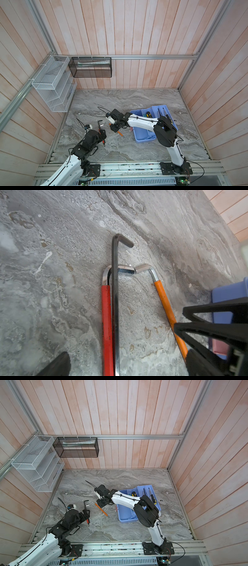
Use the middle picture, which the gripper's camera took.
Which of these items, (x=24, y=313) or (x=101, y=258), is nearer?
(x=24, y=313)

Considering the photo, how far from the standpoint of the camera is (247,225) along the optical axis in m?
0.51

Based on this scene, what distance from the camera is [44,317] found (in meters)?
0.12

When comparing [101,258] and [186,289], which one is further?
[186,289]

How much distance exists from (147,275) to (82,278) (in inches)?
4.30

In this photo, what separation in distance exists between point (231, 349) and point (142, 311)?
109 millimetres

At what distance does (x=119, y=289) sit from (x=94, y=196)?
13.8 centimetres

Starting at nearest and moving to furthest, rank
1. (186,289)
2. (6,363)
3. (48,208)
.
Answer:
(6,363)
(48,208)
(186,289)

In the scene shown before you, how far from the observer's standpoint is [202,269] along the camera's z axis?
1.012ft

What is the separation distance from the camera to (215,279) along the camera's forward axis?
13.08 inches

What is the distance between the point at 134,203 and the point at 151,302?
177 millimetres

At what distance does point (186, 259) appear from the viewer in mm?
279

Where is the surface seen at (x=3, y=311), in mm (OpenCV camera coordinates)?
(-109, 24, 110)

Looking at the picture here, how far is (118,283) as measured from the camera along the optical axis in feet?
0.53

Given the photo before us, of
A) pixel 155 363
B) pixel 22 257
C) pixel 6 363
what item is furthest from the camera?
pixel 155 363

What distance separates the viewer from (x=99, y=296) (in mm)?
157

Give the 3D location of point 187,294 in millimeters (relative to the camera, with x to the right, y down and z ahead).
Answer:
(137, 24, 251)

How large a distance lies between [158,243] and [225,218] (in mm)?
477

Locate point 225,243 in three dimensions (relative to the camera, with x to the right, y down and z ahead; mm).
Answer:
(376, -138, 436)

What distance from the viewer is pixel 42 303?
0.12 metres

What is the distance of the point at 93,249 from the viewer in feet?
0.55

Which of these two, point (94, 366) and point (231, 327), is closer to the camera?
point (231, 327)

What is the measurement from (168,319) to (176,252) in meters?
0.14
